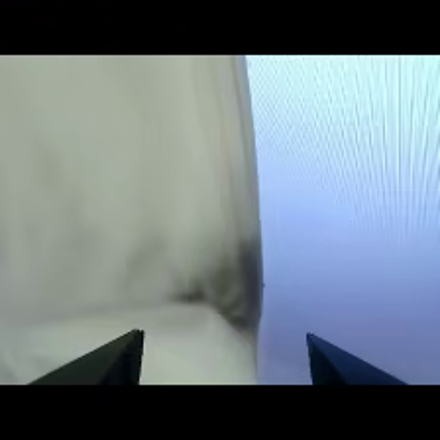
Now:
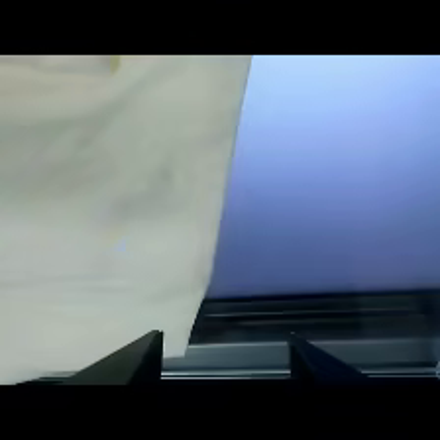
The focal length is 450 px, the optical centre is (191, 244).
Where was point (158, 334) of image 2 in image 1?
on the gripper
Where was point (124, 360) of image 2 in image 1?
on the gripper
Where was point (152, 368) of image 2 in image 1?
on the gripper
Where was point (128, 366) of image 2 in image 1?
on the gripper
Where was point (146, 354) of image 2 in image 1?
on the gripper
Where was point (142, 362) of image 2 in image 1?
on the gripper
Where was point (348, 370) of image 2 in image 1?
on the gripper
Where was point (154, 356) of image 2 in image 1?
on the gripper
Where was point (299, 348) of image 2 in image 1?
on the gripper
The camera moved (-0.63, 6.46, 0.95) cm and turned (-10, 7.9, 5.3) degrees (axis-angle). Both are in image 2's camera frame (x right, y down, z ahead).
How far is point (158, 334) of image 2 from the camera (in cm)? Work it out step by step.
In image 1: it moves with the camera, so can't triangulate
Depth: about 15.8 cm
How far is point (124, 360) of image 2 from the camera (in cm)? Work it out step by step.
In image 1: it moves with the camera, so can't triangulate
Depth: about 13.1 cm
